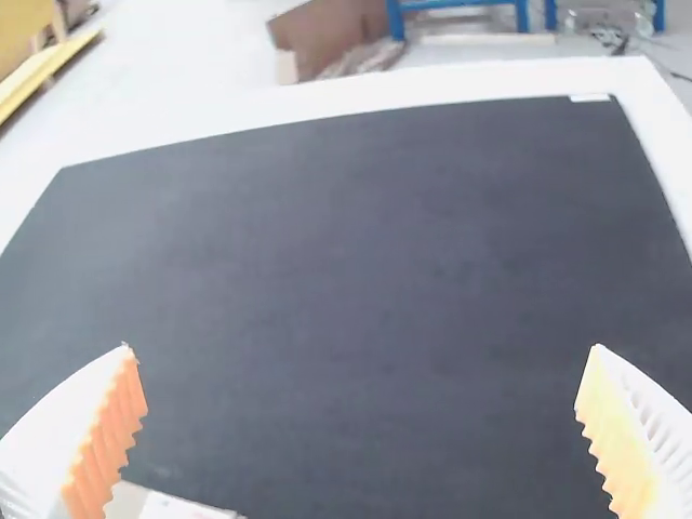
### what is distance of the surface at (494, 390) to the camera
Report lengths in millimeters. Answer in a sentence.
Along the camera's viewing axis, the surface at (494, 390) is 492 millimeters out.

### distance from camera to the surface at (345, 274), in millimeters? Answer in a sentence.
The camera sees the surface at (345, 274) at a depth of 638 millimeters.

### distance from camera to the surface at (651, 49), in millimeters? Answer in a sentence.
The range from the camera to the surface at (651, 49) is 2759 millimeters.

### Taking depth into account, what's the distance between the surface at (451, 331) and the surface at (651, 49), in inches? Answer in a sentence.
The distance from the surface at (451, 331) to the surface at (651, 49) is 119.6 inches.

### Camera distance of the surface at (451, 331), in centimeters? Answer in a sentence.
Measured from the camera, the surface at (451, 331) is 55.1 centimeters away.

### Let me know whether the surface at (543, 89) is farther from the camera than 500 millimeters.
yes

